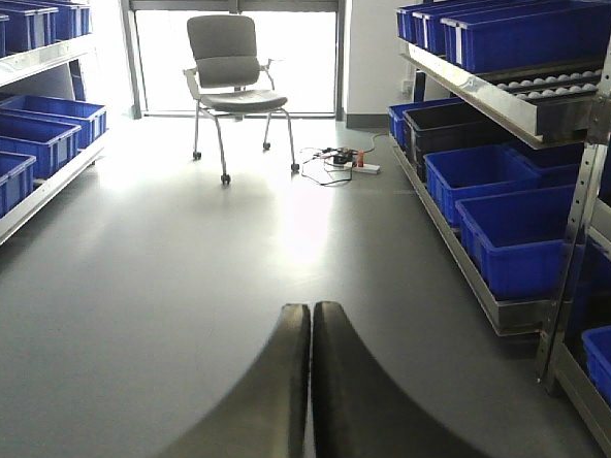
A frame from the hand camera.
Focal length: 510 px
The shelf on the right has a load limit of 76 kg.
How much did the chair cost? Can't tell from the photo.
Is the spot at (323, 267) further back in the scene than the spot at (71, 389)? Yes or no? Yes
Work out which of the office chair at (229, 66) and the spot at (585, 287) is closer to the camera. The spot at (585, 287)
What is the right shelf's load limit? The right shelf's load limit is 76 kg.
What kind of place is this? It looks like a storage room or workspace with shelves along both sides.
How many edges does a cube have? Twelve edges.
Given the spot at (128, 117) and the spot at (220, 371), return the one farther from the camera. The spot at (128, 117)
Which lies at the greater depth: the spot at (333, 440) or the spot at (375, 31)? The spot at (375, 31)
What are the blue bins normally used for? Storing and sorting items.
